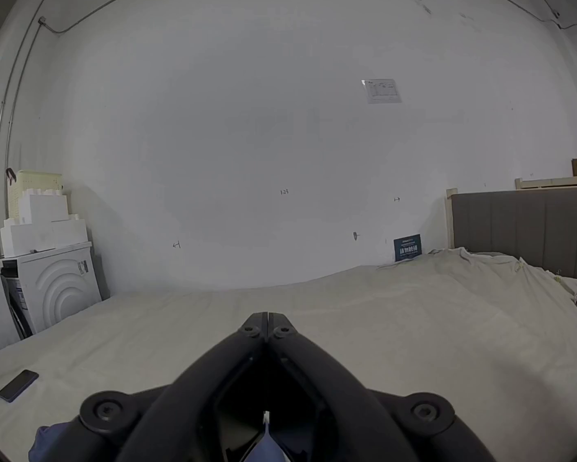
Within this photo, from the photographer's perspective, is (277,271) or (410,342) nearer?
(410,342)

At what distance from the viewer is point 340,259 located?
122.2 centimetres

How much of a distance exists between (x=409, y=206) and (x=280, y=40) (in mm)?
1249

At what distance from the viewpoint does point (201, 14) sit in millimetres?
1051

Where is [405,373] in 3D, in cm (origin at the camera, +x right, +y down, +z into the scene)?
(25.6, 30.6, 40.0)

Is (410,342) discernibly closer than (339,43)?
Yes

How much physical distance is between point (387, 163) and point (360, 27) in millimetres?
954

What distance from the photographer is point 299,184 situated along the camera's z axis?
1.184 meters

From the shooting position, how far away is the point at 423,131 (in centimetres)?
115.7

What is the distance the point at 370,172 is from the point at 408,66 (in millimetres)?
798

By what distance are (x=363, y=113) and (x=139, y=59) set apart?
5.101 feet

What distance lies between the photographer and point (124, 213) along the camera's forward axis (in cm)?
119.0

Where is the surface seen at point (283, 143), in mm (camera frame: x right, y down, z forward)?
(-20, -461, 1161)

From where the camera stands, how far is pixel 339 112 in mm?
1146

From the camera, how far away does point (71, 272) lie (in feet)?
2.942

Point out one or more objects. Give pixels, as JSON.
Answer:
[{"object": "dark phone", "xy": [18, 386]}]

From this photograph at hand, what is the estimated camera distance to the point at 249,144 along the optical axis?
115.9cm
